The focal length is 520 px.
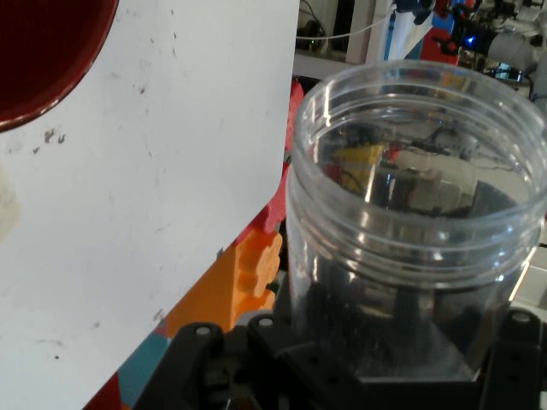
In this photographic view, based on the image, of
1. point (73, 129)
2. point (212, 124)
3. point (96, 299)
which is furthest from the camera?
point (212, 124)

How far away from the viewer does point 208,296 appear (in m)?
0.93

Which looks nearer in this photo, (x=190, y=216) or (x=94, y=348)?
(x=94, y=348)

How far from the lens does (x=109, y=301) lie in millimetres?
406

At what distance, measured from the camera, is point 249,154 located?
0.60 metres

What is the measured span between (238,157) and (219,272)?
0.38m

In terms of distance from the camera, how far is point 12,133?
276mm

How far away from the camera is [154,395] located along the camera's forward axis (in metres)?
0.10

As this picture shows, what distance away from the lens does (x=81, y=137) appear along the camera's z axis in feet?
1.07

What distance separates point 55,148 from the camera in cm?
30.8

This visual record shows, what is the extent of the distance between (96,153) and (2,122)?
0.490 ft

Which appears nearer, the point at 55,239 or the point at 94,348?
the point at 55,239

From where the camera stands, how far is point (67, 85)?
8.74 inches

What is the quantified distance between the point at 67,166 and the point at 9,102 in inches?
4.86

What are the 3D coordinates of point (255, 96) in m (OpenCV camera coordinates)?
(-0.020, -0.120, 0.574)

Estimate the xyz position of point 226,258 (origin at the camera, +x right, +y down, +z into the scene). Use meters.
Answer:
(-0.082, 0.093, 0.891)

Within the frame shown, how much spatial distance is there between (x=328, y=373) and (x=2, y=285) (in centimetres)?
25.4

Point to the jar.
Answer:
[410,231]

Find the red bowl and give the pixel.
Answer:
(43,60)
